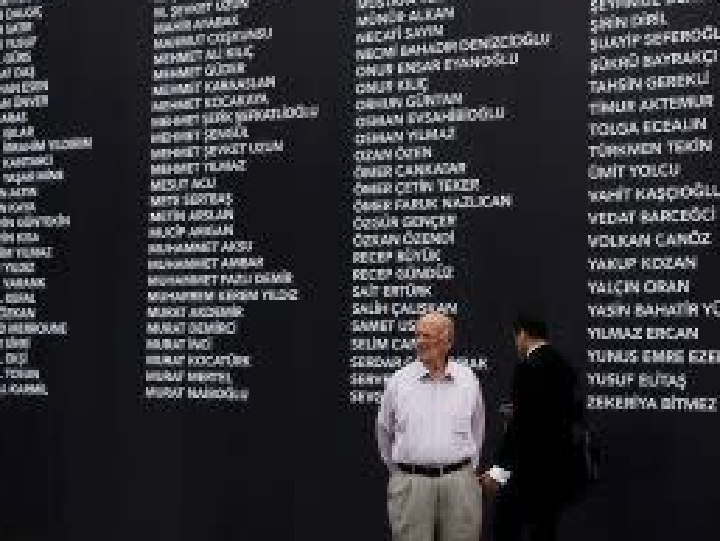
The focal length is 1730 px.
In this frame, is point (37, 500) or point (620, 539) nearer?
point (620, 539)

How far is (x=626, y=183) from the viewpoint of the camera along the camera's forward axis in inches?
377

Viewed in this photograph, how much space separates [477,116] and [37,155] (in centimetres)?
340

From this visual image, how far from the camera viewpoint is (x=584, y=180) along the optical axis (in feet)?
31.8

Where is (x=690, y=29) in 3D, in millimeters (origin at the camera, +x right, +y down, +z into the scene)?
(1813, -1323, 9350)

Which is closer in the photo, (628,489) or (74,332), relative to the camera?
(628,489)

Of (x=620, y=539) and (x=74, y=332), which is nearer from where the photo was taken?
(x=620, y=539)

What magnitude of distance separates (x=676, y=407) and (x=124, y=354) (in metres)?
3.88

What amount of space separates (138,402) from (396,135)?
2.52m

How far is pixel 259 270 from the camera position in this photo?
10.9m

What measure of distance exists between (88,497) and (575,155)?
4.10m

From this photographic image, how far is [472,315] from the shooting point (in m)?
10.1

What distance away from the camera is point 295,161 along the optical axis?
426 inches

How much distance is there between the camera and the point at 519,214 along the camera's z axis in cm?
993

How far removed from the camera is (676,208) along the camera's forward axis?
30.7 ft

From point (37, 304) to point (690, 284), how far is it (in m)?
4.70

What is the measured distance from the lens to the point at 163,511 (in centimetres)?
1126

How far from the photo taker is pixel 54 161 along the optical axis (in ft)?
38.9

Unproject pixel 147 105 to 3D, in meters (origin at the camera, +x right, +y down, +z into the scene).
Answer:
(-1.39, -1.09, 11.48)

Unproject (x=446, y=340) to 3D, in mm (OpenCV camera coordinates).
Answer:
(396, 319, 7884)

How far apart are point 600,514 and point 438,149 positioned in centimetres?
235
